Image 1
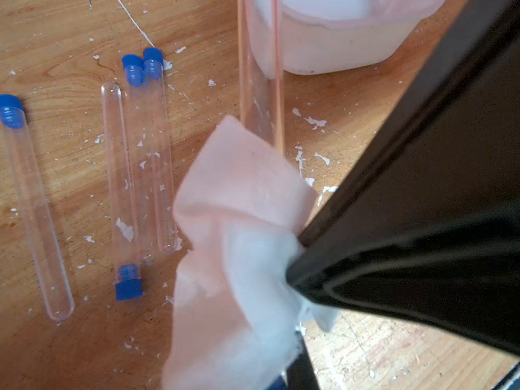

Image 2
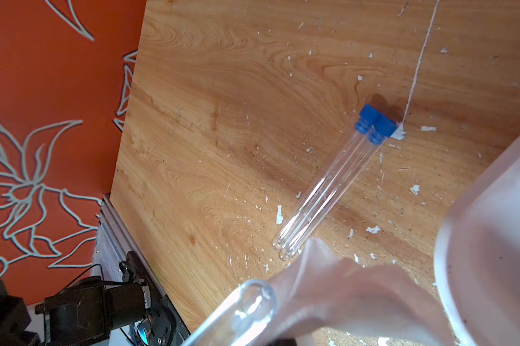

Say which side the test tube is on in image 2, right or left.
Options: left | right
right
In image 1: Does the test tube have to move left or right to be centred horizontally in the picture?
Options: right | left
right
